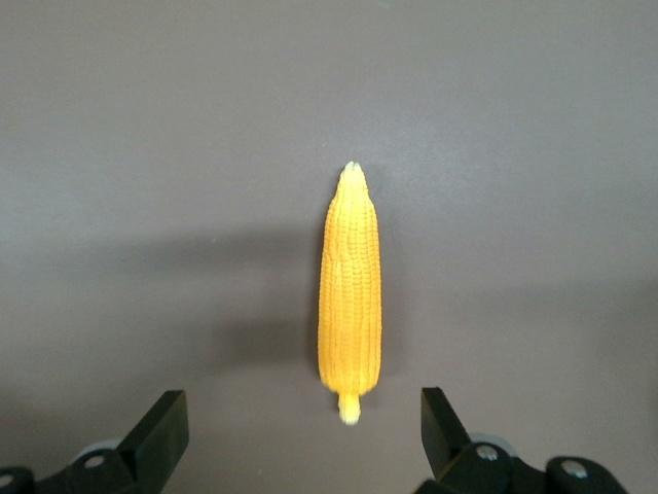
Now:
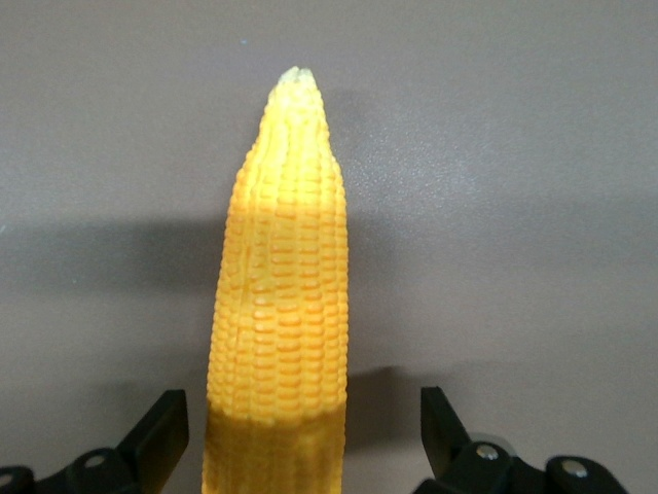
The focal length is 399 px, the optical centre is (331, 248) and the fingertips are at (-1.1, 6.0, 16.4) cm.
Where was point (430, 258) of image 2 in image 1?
[419, 243]
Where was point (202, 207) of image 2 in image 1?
[306, 225]
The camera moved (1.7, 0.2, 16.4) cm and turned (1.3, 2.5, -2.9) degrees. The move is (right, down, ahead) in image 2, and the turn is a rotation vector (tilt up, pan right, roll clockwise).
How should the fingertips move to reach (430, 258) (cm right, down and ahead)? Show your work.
Same point in image 1: (419, 243)
Lens distortion: small
With the camera's turn undone = (419, 243) rotated by (-1.3, -2.5, 2.9) degrees = (401, 256)
Disparity in x = 401 − 430 = -29 px
Pixels from centre = 401 − 331 = 70 px
Depth = (focal length × move right − pixels from centre × move ahead) ÷ disparity = (399 × 1.7 − 70 × 16.4) ÷ (-29) = (678.3 − 1148) ÷ (-29) = -469.7 ÷ (-29) = 16.2 cm
Right of the camera = (x − centre x) × depth ÷ focal length = (430 − 331) × 16.2 ÷ 399 = 4.0 cm
Down from the camera = (y − centre y) × depth ÷ focal length = (258 − 248) × 16.2 ÷ 399 = 0.4 cm
Offset = (right, down, depth) − fingertips = (4.0, 0.4, 16.2) − (-1.1, 6.0, 16.4) = (5.1, -5.6, -0.2) cm
Between the fingers? no
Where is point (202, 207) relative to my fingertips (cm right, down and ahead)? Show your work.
Same point in image 1: (306, 225)
Lens distortion: small
With the camera's turn undone = (306, 225) rotated by (-1.3, -2.5, 2.9) degrees = (289, 232)
Disparity in x = 289 − 202 = 87 px
Pixels from centre = 289 − 331 = -42 px
Depth = (focal length × move right − pixels from centre × move ahead) ÷ disparity = (399 × 1.7 − (-42) × 16.4) ÷ 87 = (678.3 − (-688.8)) ÷ 87 = 1367.1 ÷ 87 = 15.7 cm
Right of the camera = (x − centre x) × depth ÷ focal length = (202 − 331) × 15.7 ÷ 399 = -5.1 cm
Down from the camera = (y − centre y) × depth ÷ focal length = (207 − 248) × 15.7 ÷ 399 = -1.6 cm
Offset = (right, down, depth) − fingertips = (-5.1, -1.6, 15.7) − (-1.1, 6.0, 16.4) = (-4.0, -7.6, -0.7) cm
Between the fingers? no
